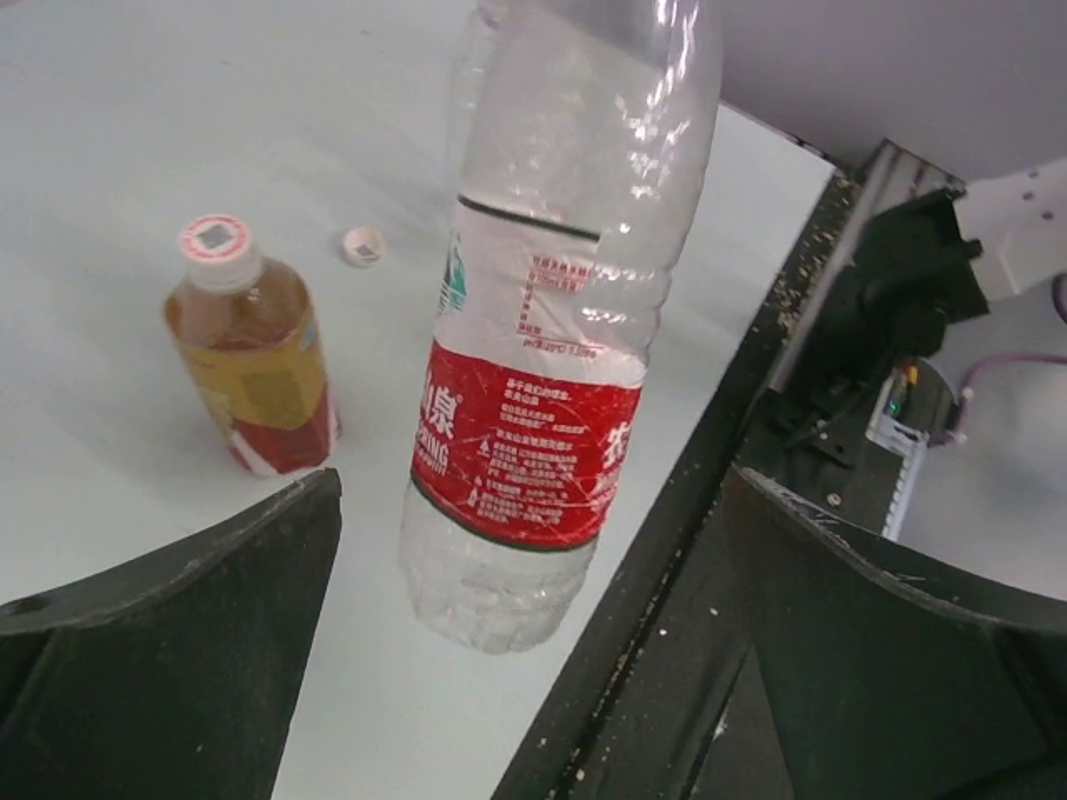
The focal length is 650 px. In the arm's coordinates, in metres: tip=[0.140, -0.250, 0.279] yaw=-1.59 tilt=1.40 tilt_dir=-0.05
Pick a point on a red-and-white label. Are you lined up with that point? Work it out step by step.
Red-and-white label: pixel (530, 399)
Where the gripper would land if it went straight down: (513, 526)
Offset right in the image ≈ 0.001 m
Offset up in the image ≈ 0.024 m
Image right, in the arm's axes = (cos(yaw), sin(yaw)) = (cos(-1.59), sin(-1.59)) = (-0.019, -1.000)
Image up, in the arm's axes = (-sin(yaw), cos(yaw)) = (1.000, -0.019)
Move = offset right × image right + offset up × image up = 0.001 × (-0.019, -1.000) + 0.024 × (1.000, -0.019) = (0.024, -0.001) m
Target = tip + move = (0.140, -0.250) + (0.024, -0.001) = (0.164, -0.251) m
Distance to move = √(0.024² + (-0.001)²) = 0.024 m
Lined up (within 0.02 m)? 0.024 ≥ 0.02, so no
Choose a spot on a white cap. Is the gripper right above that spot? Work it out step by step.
White cap: pixel (217, 242)
Where the gripper would land if it went straight down: (513, 526)
Offset right in the image ≈ -0.121 m
Offset up in the image ≈ 0.137 m
Image right, in the arm's axes = (cos(yaw), sin(yaw)) = (cos(-1.59), sin(-1.59)) = (-0.019, -1.000)
Image up, in the arm's axes = (-sin(yaw), cos(yaw)) = (1.000, -0.019)
Move = offset right × image right + offset up × image up = -0.121 × (-0.019, -1.000) + 0.137 × (1.000, -0.019) = (0.139, 0.118) m
Target = tip + move = (0.140, -0.250) + (0.139, 0.118) = (0.279, -0.132) m
Distance to move = √(0.139² + 0.118²) = 0.182 m
Lined up (within 0.02 m)? 0.182 ≥ 0.02, so no
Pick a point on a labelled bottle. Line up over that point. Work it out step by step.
Labelled bottle: pixel (239, 315)
Where the gripper would land if it went straight down: (513, 526)
Offset right in the image ≈ -0.115 m
Offset up in the image ≈ 0.123 m
Image right, in the arm's axes = (cos(yaw), sin(yaw)) = (cos(-1.59), sin(-1.59)) = (-0.019, -1.000)
Image up, in the arm's axes = (-sin(yaw), cos(yaw)) = (1.000, -0.019)
Move = offset right × image right + offset up × image up = -0.115 × (-0.019, -1.000) + 0.123 × (1.000, -0.019) = (0.125, 0.113) m
Target = tip + move = (0.140, -0.250) + (0.125, 0.113) = (0.265, -0.137) m
Distance to move = √(0.125² + 0.113²) = 0.169 m
Lined up before moving (within 0.02 m)? 0.169 ≥ 0.02, so no
